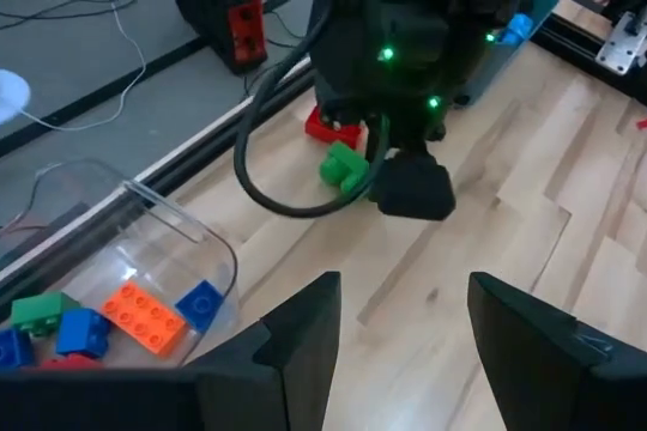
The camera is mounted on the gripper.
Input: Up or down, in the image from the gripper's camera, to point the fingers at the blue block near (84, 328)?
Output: Down.
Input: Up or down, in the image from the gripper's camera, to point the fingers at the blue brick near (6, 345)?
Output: Down.
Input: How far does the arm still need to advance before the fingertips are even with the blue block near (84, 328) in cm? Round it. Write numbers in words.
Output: Sixteen centimetres.
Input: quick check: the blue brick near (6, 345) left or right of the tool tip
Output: Left.
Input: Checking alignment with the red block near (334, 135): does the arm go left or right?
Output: Left.
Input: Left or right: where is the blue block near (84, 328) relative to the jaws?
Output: Left.
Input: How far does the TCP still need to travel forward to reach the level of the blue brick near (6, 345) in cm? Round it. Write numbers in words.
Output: Fifteen centimetres.
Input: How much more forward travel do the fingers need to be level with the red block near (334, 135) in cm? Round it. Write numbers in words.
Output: Thirty-six centimetres.
